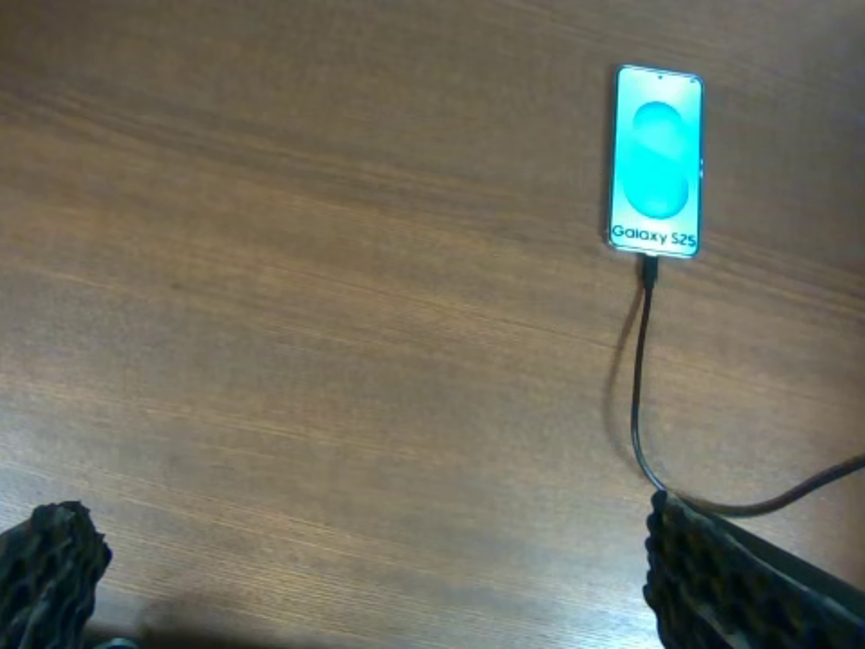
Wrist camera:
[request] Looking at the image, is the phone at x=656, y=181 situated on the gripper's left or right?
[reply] My answer: right.
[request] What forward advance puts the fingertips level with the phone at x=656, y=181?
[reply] Approximately 371 mm.
